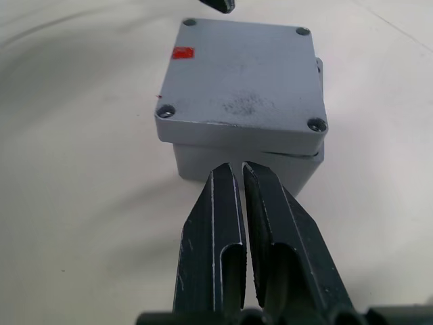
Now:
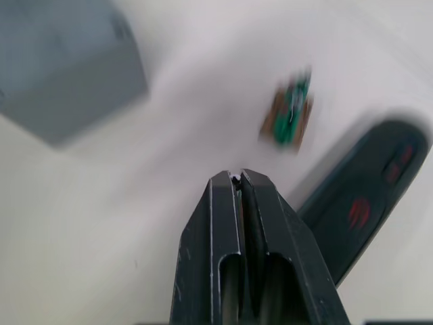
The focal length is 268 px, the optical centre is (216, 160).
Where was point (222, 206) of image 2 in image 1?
on the gripper
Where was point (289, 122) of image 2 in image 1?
out of view
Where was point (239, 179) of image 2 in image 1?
on the gripper
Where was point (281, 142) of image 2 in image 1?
out of view
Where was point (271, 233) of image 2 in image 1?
on the gripper
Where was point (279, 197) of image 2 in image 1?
on the gripper
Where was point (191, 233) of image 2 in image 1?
on the gripper
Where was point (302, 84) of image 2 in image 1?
out of view
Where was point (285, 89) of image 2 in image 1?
out of view
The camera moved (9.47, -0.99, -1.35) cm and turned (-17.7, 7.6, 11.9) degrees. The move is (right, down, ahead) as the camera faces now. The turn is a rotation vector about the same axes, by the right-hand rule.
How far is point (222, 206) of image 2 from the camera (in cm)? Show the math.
Match in image 1: it moves with the camera, so can't triangulate
Depth by eye ≈ 7.1 cm
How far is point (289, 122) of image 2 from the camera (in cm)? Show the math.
Match in image 1: out of view, so can't triangulate
Depth by eye ≈ 16.1 cm
